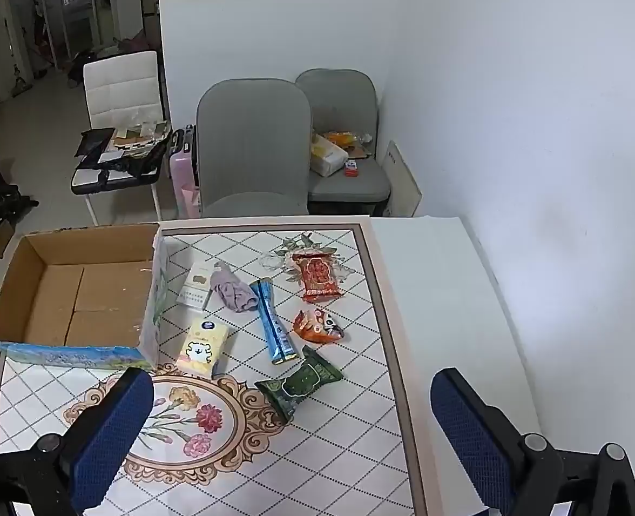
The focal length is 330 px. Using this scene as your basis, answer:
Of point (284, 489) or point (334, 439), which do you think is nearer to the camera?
point (284, 489)

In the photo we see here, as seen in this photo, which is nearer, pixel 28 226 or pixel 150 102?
pixel 150 102

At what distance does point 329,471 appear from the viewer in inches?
17.68

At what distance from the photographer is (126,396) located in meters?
0.084

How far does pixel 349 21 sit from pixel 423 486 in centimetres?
148.7

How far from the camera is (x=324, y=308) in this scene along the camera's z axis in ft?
2.070

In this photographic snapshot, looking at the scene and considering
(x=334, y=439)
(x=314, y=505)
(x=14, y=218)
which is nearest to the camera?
(x=314, y=505)

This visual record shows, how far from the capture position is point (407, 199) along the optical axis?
1.234 metres

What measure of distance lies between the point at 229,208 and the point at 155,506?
3.177 ft

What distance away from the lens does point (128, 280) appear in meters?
0.593

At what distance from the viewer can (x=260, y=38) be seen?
1.132 metres

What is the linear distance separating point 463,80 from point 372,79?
2.029 feet

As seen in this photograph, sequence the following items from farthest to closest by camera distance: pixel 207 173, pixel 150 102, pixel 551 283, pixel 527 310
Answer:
pixel 150 102 > pixel 207 173 > pixel 527 310 > pixel 551 283

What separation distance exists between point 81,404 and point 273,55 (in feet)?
4.494

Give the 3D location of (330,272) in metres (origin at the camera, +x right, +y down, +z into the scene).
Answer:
(0.025, 0.029, 0.659)

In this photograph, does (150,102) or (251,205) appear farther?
(150,102)

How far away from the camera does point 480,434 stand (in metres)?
0.077

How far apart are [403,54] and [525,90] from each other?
0.711 m

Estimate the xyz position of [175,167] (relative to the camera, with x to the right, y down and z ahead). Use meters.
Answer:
(-0.571, -0.374, 1.235)

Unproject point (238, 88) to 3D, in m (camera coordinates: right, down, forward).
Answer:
(-0.239, -0.537, 0.936)

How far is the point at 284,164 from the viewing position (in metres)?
1.123

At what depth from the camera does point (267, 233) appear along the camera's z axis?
0.725m

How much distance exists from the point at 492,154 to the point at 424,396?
0.600 metres
